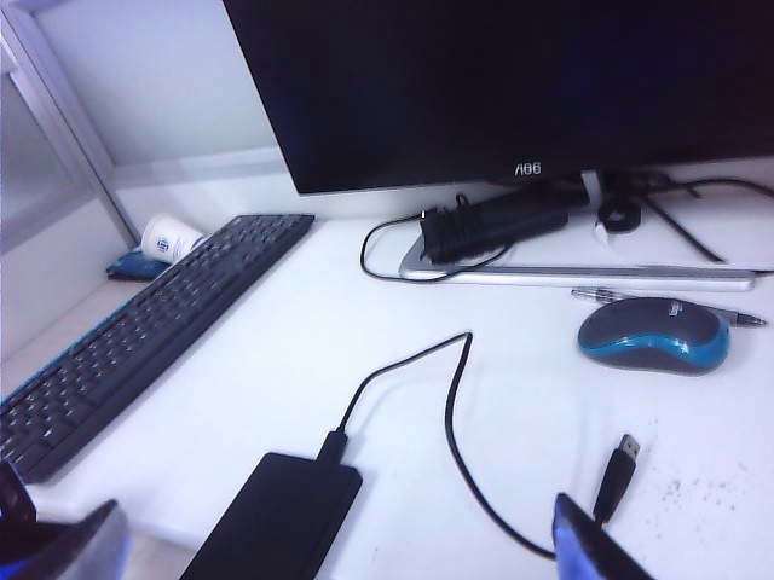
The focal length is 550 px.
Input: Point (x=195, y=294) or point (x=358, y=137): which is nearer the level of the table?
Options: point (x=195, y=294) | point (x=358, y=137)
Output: point (x=195, y=294)
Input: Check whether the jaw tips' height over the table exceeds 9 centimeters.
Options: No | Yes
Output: Yes
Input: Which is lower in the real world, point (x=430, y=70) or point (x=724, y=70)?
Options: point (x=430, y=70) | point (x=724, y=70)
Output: point (x=724, y=70)
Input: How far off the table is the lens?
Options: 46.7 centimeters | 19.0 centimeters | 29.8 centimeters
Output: 29.8 centimeters
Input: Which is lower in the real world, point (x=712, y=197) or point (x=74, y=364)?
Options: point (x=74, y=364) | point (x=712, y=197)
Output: point (x=712, y=197)
